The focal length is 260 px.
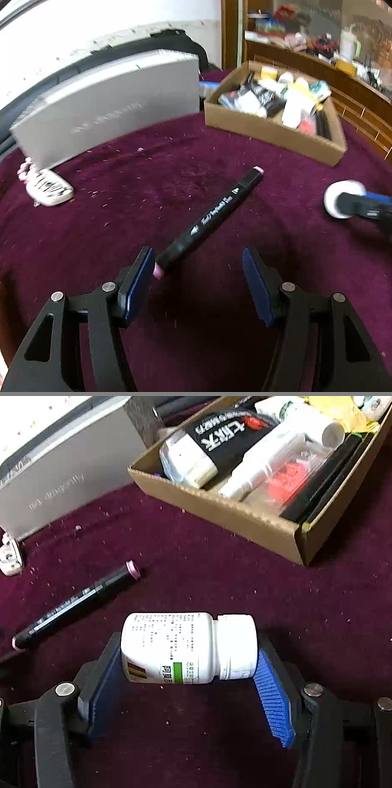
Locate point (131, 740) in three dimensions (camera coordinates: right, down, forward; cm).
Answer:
(-3.7, 8.8, 13.2)

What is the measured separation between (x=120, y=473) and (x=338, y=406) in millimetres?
262

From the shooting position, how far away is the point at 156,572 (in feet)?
0.65

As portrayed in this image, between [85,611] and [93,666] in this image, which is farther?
[85,611]

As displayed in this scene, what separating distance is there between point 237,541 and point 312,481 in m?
0.07

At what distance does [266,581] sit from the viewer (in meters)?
0.16

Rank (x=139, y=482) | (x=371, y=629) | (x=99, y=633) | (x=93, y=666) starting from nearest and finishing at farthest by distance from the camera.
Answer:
(x=93, y=666) < (x=371, y=629) < (x=99, y=633) < (x=139, y=482)

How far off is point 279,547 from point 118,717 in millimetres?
143

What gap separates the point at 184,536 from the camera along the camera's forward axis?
0.690 ft

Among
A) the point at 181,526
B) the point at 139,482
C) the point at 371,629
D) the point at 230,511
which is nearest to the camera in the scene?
the point at 371,629

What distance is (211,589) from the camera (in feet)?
0.56

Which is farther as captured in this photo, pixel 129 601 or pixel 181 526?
pixel 181 526

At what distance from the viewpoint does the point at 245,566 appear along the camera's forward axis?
0.560 feet

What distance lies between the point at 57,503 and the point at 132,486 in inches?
4.69

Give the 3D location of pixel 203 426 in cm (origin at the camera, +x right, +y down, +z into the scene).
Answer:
(0.8, -15.4, 20.7)

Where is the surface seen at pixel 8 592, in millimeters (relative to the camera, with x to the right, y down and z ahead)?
(-255, 6, 289)

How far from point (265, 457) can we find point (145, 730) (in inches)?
8.22

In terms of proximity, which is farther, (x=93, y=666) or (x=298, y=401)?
(x=298, y=401)

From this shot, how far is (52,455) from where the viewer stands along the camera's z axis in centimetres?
25.3

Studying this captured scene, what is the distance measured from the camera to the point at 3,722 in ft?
0.18

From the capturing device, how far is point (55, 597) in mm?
236

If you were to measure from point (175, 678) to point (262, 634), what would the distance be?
4.2cm

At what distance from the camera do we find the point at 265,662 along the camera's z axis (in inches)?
3.85
